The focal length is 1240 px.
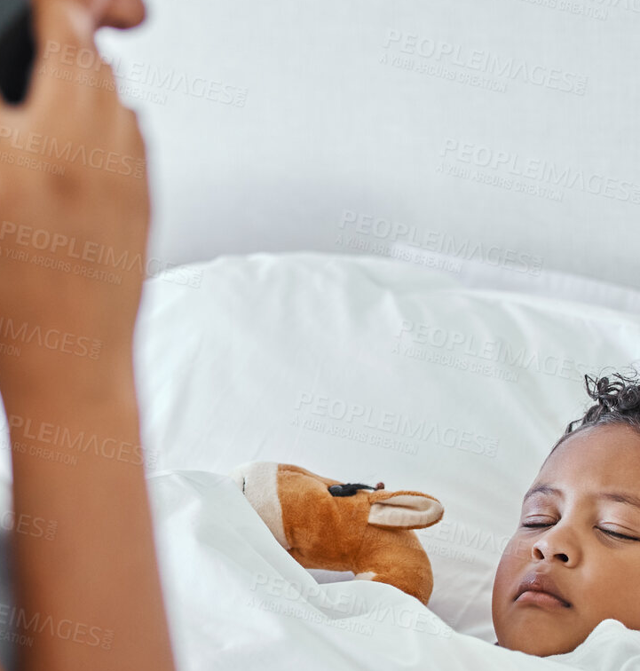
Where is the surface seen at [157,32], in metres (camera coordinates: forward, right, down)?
(1.73, -0.22, -0.42)

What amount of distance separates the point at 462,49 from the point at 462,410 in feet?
1.85

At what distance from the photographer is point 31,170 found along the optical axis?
1.11 feet

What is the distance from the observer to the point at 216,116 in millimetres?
1682

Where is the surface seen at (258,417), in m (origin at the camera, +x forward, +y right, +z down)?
(1.24, -0.06, 0.08)

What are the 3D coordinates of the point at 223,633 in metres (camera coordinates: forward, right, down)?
(0.76, -0.06, 0.18)

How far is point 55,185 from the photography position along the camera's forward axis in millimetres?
340

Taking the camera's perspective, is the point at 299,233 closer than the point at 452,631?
No

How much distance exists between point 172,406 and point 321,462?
6.6 inches

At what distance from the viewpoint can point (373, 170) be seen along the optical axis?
5.35 feet

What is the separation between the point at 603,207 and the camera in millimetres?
1520

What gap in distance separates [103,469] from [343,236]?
4.35 ft

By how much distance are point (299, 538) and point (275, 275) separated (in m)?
0.44

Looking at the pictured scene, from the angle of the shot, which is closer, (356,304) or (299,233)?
(356,304)

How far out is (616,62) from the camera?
151 cm

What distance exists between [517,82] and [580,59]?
8 centimetres

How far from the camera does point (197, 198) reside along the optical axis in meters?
1.70

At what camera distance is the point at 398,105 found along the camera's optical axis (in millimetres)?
1616

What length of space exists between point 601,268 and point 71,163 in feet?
4.13

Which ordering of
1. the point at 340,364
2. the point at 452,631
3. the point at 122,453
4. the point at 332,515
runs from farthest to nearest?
the point at 340,364
the point at 332,515
the point at 452,631
the point at 122,453

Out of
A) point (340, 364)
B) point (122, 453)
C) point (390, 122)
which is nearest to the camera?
point (122, 453)

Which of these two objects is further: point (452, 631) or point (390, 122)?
point (390, 122)

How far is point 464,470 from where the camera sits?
1186 millimetres
